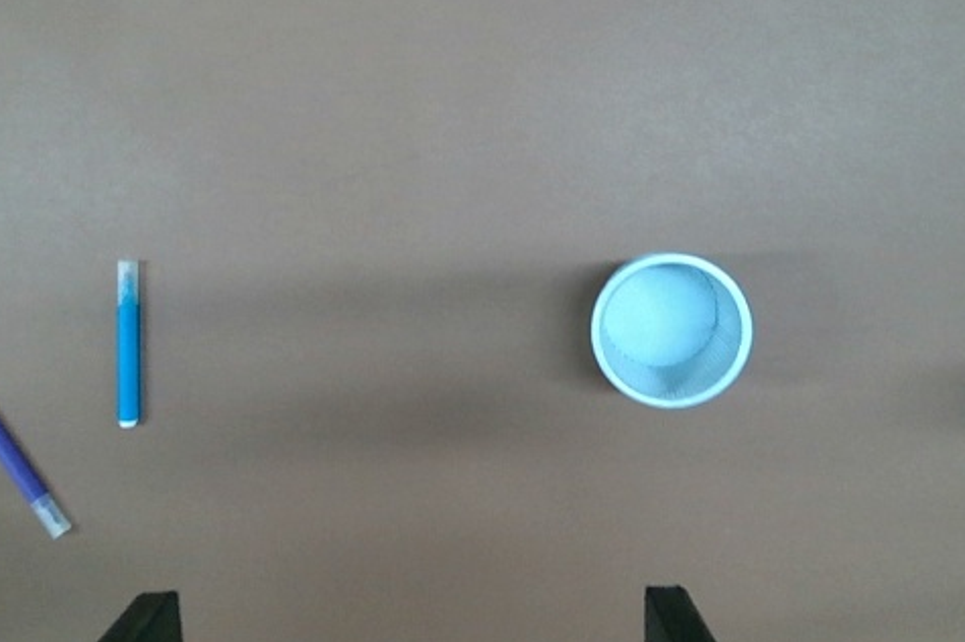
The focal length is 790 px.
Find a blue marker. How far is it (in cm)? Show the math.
Position in the image: (129, 271)
Edge pixels: (129, 261), (129, 427)
Apparent size = 427 − 261 = 166 px
True size ≈ 13.1 cm
Distance = focal length × true size ÷ apparent size = 790 × 13.1 ÷ 166 = 62.3 cm
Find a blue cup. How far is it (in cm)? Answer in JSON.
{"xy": [671, 317], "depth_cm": 53.1}
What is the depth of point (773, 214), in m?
0.520
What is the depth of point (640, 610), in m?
0.577
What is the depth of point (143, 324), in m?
0.611
